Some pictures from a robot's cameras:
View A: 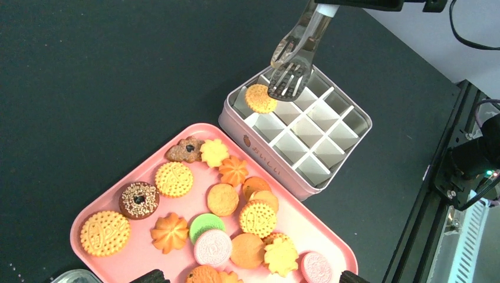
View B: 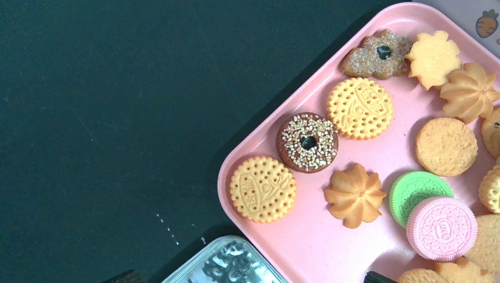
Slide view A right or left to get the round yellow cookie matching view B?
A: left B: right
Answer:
B: right
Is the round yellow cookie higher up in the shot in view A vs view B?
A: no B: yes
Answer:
A: no
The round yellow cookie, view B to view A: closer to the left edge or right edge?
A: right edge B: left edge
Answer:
B: left edge
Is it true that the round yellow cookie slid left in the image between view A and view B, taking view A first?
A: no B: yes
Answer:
A: no
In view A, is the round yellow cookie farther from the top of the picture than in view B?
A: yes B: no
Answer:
A: yes
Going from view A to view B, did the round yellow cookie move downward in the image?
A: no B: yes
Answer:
A: no
